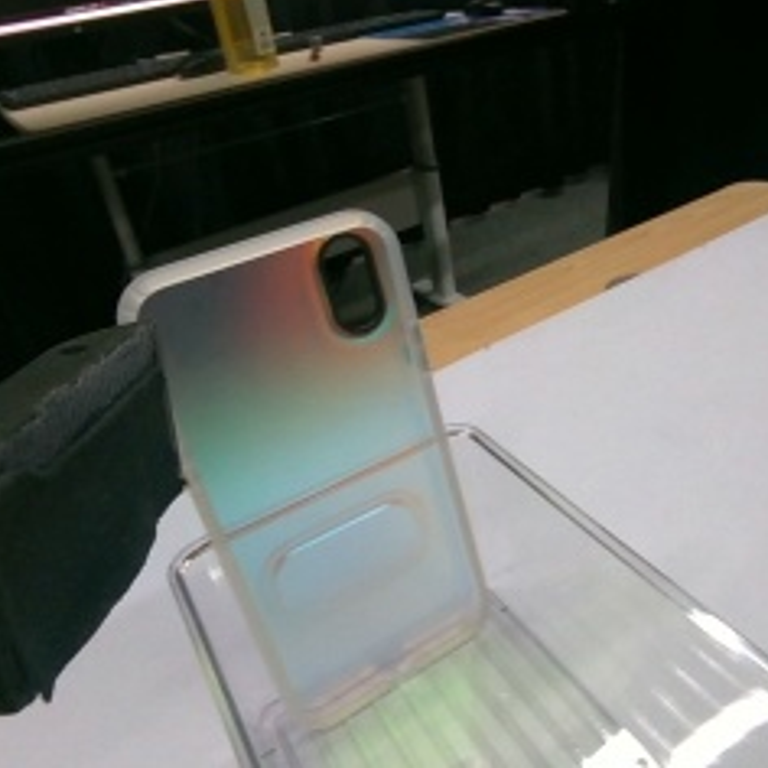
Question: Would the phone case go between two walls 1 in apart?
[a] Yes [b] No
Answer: b

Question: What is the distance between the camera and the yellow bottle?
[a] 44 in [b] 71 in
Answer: a

